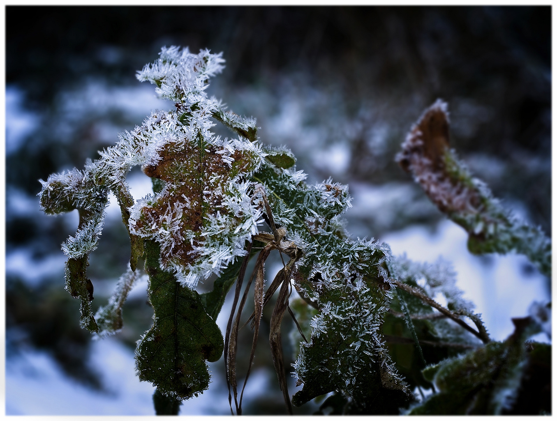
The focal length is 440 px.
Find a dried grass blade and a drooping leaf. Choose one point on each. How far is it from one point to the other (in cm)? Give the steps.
Dried grass blade: at (230, 322), depth ≈ 12.4 cm
Drooping leaf: at (177, 335), depth ≈ 11.4 cm
Gap in the image plane ≈ 1.3 cm
Depth gap = 12.4 − 11.4 = 1.0 cm
Straight-line distance = √(gap in the image plane² + depth gap²) = √(1.3² + 1.0²) = 1.6 cm
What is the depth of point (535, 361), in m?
0.120
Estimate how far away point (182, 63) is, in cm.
11.7
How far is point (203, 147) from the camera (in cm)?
11.0
